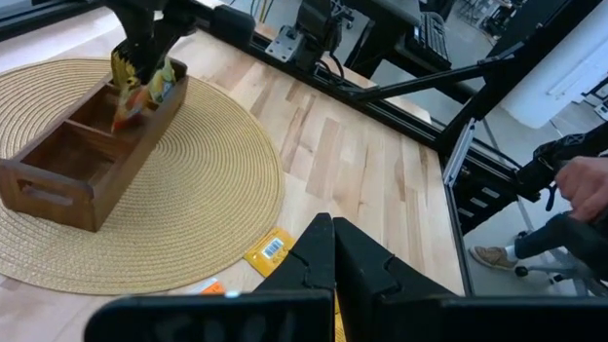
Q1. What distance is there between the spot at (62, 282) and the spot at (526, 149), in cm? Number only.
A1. 407.6

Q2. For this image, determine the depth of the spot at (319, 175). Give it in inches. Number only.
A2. 19.5

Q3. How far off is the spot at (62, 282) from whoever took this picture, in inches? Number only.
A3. 10.6

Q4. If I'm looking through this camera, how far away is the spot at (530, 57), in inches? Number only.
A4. 21.9

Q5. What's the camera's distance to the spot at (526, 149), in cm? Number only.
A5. 337.3

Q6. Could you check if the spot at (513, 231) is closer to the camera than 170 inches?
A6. Yes

